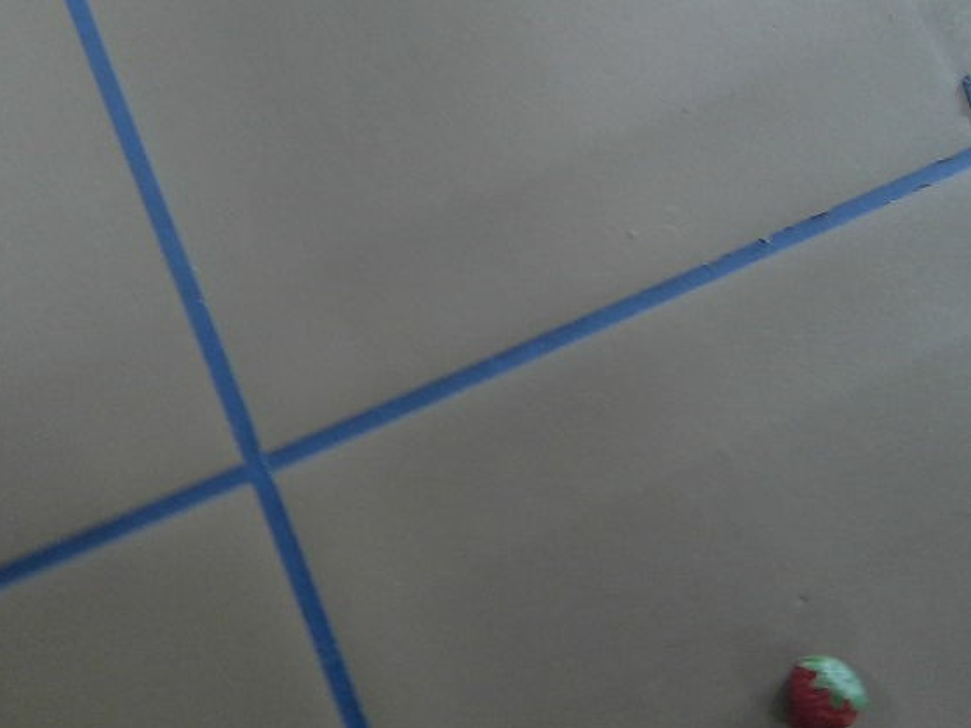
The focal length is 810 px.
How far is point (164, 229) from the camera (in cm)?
39.1
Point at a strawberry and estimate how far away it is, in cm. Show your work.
Position in the image: (825, 690)
Opposite edges: (789, 694), (865, 694)
Size in the image = 865 - 789 = 76 px
True size ≈ 3.3 cm
Depth = focal length * true size / size in the image = 810 * 3.3 / 76 = 35.2 cm
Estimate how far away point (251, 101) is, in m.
0.405
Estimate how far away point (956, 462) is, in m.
0.395
